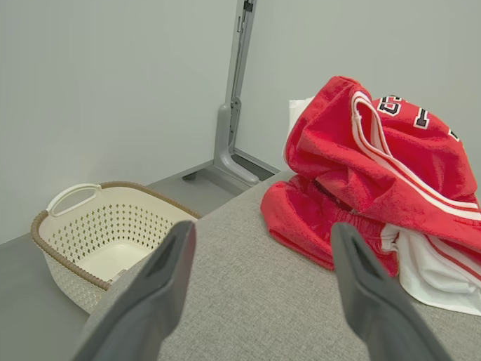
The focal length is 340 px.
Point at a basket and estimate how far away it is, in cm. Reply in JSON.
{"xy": [106, 243], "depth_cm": 73.6}
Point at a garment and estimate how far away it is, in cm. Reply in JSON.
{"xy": [394, 183], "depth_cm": 25.4}
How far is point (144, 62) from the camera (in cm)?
68.3
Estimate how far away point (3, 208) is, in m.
0.577
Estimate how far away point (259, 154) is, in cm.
107.0
